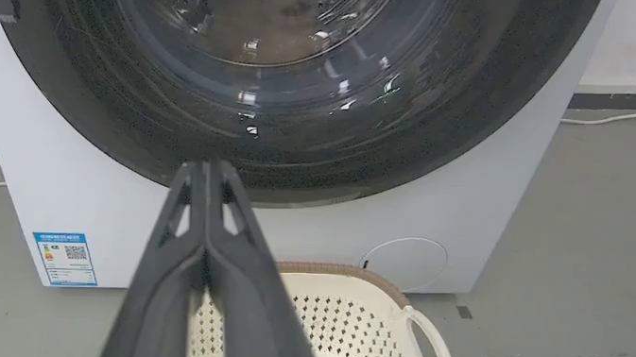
If you measured straight from pixel (358, 111) to pixel (362, 164) with a ruler, what would you get?
Answer:
Best guess: 0.054 metres.
How far into the scene is pixel (276, 97), counting from the camera?
Answer:
Around 0.485 metres.
Pixel (358, 111) and pixel (522, 290): which one is nearer to the camera?
Answer:
That's pixel (358, 111).
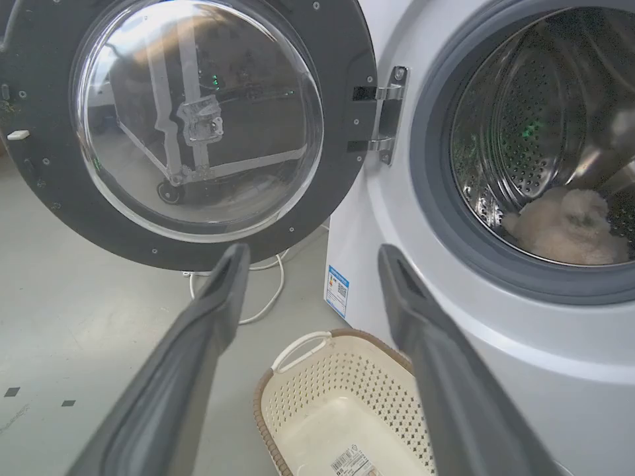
If you measured straight from pixel (103, 83) to pixel (213, 166) with a ruler, what would you get?
Answer:
Best guess: 0.139 metres.
How far into the scene is pixel (405, 51), counting from the camera?
Answer:
Around 0.443 metres.
Pixel (342, 194) and pixel (213, 166): which one is nearer to the camera?
Answer:
That's pixel (213, 166).
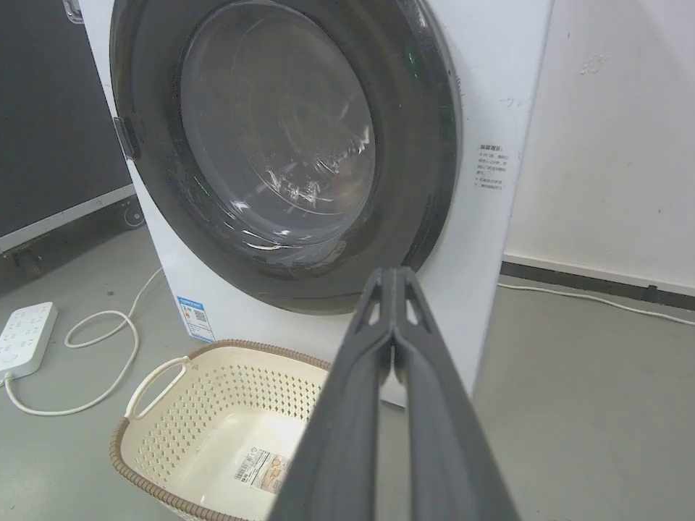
If you measured straight from pixel (6, 270) to pixel (414, 117) with a ruler, what would you get?
Answer:
Best guess: 1.456 metres.
How far into the scene is pixel (403, 232), counting from the camera?
Answer:
Around 0.393 metres.
Pixel (642, 501) and pixel (6, 270): which one is nearer to the camera?
Answer:
That's pixel (642, 501).
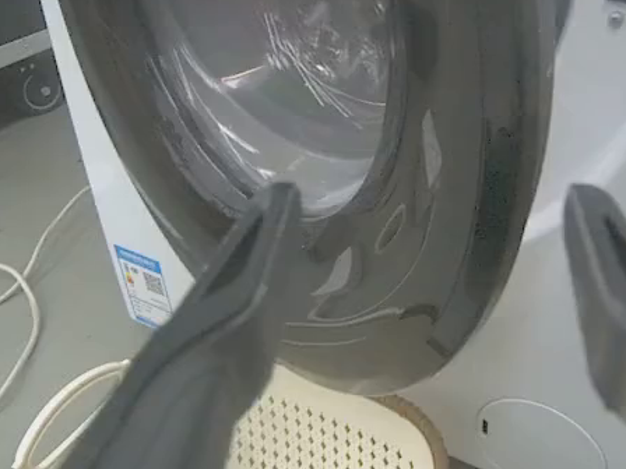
If you measured straight from pixel (608, 159) to pixel (250, 258) with a ruler, what would you get?
Answer:
Best guess: 0.373 metres.
How far into the scene is pixel (210, 426), counting from the camera?
Answer:
Around 0.079 metres.
Pixel (608, 159) and pixel (49, 116): which one is nearer to the camera?
Answer:
That's pixel (608, 159).
